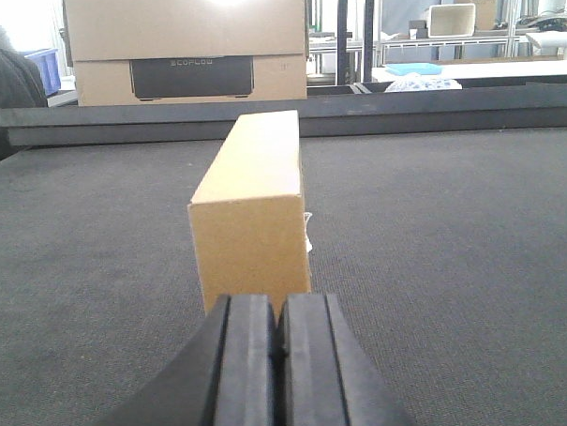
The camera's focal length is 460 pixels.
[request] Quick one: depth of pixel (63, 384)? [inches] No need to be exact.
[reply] 13 inches
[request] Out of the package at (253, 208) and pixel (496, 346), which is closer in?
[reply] The package at (253, 208)
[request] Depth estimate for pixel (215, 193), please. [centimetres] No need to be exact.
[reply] 22 centimetres
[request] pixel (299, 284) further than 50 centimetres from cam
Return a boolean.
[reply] False
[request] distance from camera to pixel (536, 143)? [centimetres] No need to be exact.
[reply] 85 centimetres
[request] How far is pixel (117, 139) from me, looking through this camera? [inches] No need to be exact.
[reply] 38 inches
